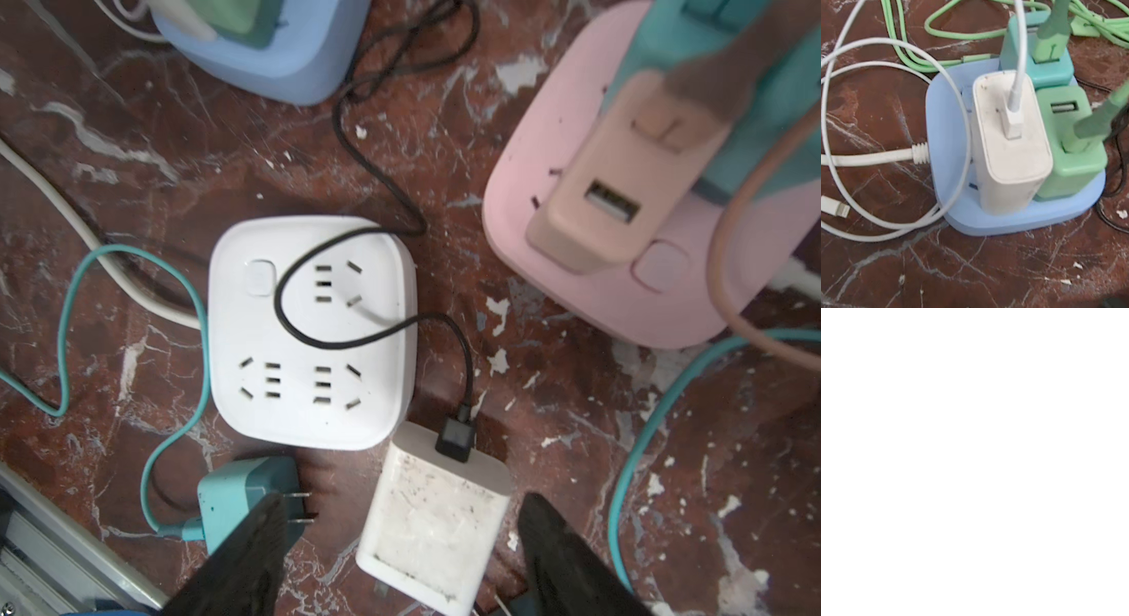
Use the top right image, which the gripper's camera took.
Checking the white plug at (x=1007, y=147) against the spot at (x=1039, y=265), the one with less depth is the white plug at (x=1007, y=147).
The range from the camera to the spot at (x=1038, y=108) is 0.16 metres.
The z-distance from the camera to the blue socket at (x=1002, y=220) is 0.19 metres.
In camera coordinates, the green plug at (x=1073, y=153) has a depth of 0.15 metres.
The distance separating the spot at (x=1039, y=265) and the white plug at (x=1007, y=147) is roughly 0.10 metres.
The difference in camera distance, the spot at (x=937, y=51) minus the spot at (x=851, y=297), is 0.06 metres.
